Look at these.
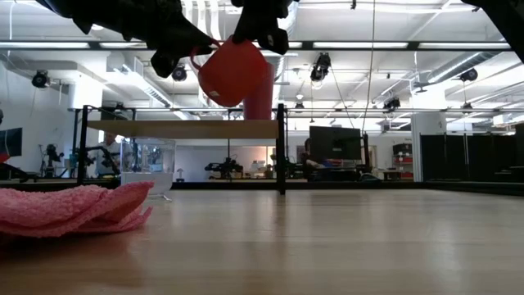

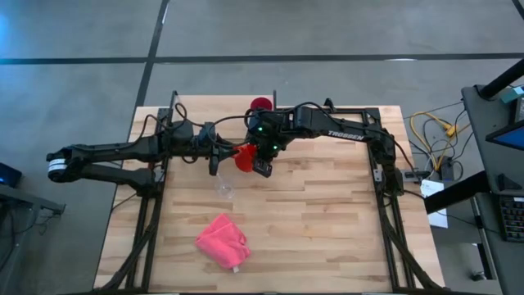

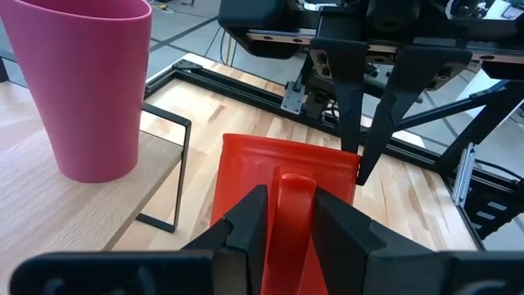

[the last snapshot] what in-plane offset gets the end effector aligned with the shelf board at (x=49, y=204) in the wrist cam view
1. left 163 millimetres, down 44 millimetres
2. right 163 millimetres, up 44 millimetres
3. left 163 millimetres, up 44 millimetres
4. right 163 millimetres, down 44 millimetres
1
